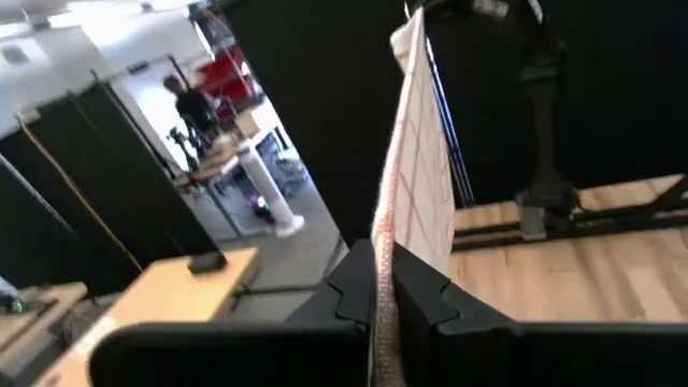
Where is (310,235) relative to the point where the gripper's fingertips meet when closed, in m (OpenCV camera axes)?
(-0.406, 0.392, 3.652)

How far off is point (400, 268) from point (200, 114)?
178.86 inches

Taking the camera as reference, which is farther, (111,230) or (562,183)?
(111,230)

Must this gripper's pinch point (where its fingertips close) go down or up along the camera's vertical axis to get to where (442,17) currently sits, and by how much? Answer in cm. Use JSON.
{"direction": "up", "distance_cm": 25.5}

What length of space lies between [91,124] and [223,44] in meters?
1.917

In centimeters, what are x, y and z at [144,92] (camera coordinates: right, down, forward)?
(-226.5, -117.3, 386.7)

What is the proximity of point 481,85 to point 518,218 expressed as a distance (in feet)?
1.859

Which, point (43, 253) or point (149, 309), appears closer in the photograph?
point (149, 309)

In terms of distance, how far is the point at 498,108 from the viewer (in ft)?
4.284

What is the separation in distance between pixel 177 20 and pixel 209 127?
4.278ft

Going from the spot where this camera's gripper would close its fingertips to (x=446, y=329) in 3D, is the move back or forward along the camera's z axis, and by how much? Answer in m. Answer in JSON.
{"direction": "back", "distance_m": 0.053}

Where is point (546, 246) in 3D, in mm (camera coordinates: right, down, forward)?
(492, 121, 853)

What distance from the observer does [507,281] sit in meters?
0.816

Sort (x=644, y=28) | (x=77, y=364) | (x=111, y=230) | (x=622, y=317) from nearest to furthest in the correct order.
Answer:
(x=622, y=317)
(x=644, y=28)
(x=77, y=364)
(x=111, y=230)

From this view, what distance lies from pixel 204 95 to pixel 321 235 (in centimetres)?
223.1

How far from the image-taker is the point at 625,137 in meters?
1.257

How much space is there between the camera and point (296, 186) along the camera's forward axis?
5.054 m

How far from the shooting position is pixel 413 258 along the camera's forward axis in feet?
0.294

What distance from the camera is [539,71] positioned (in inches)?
27.45

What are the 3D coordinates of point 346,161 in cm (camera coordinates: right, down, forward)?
(-0.1, -19.1, 185.1)

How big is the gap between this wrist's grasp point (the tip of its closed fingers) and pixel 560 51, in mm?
767

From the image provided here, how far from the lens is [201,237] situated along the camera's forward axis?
3.196 m

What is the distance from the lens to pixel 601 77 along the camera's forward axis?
118.2 centimetres

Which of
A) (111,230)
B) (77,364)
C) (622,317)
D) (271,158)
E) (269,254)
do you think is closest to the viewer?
(622,317)

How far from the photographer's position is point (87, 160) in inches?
113.06

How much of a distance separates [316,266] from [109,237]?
1.898 metres

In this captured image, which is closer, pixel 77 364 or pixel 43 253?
pixel 77 364
